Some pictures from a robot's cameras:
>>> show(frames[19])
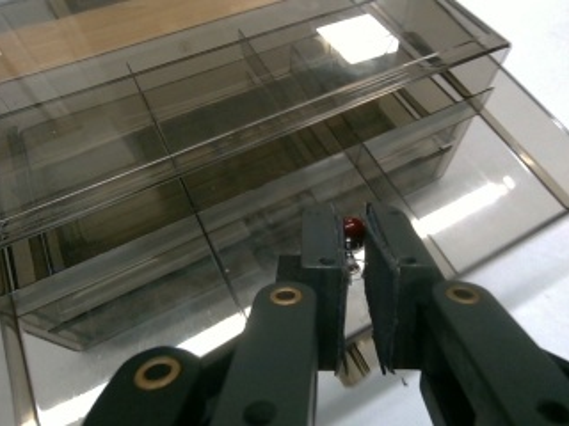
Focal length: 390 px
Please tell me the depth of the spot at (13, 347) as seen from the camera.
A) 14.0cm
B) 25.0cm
A
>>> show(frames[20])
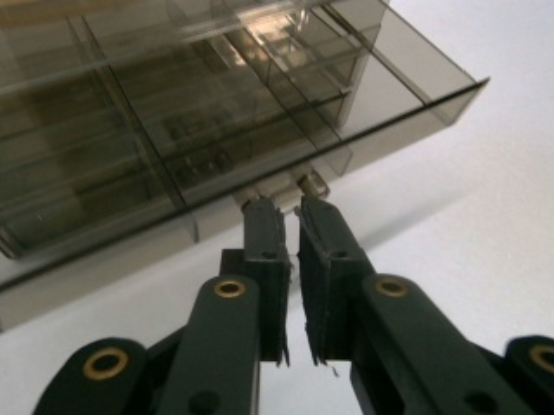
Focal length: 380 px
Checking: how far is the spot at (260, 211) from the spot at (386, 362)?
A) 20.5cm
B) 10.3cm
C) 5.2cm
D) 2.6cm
C
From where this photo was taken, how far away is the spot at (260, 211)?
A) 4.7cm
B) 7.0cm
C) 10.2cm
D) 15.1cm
C
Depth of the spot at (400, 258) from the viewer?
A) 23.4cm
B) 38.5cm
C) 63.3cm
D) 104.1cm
A
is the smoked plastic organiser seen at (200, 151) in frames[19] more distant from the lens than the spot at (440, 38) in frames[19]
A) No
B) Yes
A
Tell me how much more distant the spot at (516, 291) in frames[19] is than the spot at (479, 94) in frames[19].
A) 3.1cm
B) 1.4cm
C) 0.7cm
A
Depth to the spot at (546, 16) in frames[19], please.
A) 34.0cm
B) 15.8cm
A
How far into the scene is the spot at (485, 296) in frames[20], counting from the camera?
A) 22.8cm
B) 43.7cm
A
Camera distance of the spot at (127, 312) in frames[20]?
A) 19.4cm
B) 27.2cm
A
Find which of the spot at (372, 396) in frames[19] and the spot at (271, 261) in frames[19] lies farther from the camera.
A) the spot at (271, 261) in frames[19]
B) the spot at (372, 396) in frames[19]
A
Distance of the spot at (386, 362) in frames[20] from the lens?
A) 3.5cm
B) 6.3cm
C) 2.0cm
B
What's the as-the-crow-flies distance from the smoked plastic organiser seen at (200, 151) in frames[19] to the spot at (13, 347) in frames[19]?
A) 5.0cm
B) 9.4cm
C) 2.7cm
B
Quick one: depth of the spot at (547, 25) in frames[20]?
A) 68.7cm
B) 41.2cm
B
